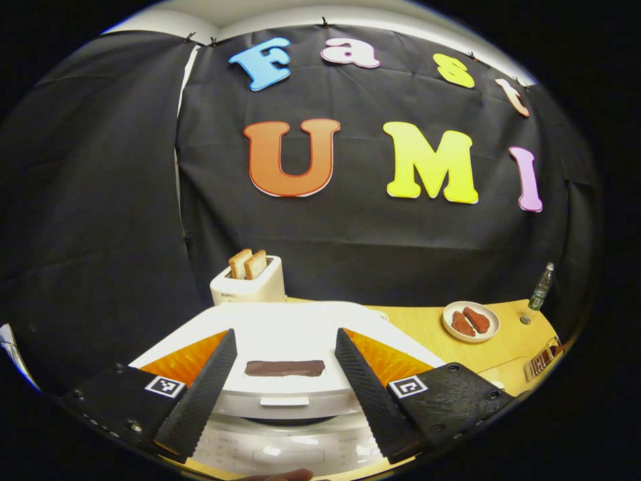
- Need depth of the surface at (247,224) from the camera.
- 0.680 meters
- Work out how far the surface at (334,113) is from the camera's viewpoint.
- 0.582 meters
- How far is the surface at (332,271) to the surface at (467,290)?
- 0.556 meters
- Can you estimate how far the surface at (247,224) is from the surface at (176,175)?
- 0.345 meters
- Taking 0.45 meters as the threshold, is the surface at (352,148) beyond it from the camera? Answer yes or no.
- yes
